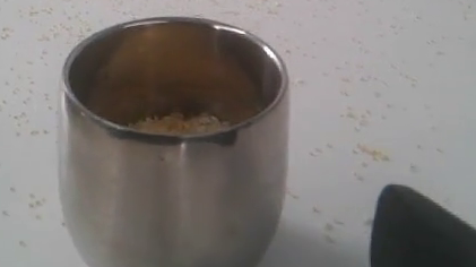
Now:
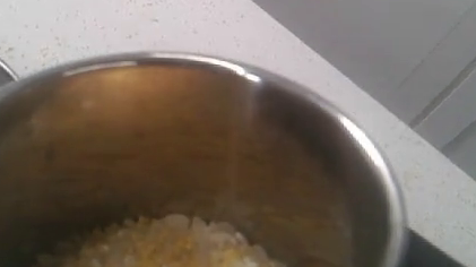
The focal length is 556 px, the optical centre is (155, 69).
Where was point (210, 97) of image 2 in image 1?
moved
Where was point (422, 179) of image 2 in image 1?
out of view
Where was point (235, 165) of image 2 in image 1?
moved
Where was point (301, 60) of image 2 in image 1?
out of view
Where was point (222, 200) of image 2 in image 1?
moved
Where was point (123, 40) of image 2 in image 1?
out of view
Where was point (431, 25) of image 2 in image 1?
out of view
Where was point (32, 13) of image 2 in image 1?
out of view
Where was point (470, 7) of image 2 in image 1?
out of view
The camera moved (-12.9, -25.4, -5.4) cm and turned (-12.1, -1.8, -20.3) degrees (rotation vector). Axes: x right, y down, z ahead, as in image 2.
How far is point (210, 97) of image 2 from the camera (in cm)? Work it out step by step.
In image 1: it moved, so can't triangulate
Estimated depth ≈ 11.4 cm
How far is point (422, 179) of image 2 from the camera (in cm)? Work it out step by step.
In image 1: out of view, so can't triangulate
Estimated depth ≈ 48.3 cm
